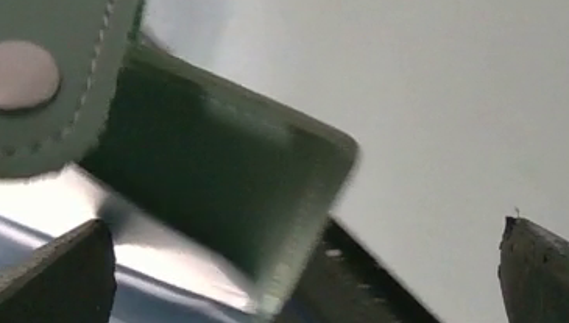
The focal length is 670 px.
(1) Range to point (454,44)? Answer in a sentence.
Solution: Along the camera's viewing axis, point (454,44) is 331mm out.
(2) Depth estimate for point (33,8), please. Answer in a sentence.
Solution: As far as I can tell, point (33,8) is 113mm from the camera.
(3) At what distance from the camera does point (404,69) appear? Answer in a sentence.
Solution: Seen from the camera, point (404,69) lies at a depth of 361mm.
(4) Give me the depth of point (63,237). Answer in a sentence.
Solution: The range from the camera to point (63,237) is 129mm.
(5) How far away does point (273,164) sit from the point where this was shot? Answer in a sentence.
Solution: The estimated depth of point (273,164) from the camera is 132mm.
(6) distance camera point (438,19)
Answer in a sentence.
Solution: Along the camera's viewing axis, point (438,19) is 338mm out.
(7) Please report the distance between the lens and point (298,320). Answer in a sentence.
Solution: The depth of point (298,320) is 461mm.
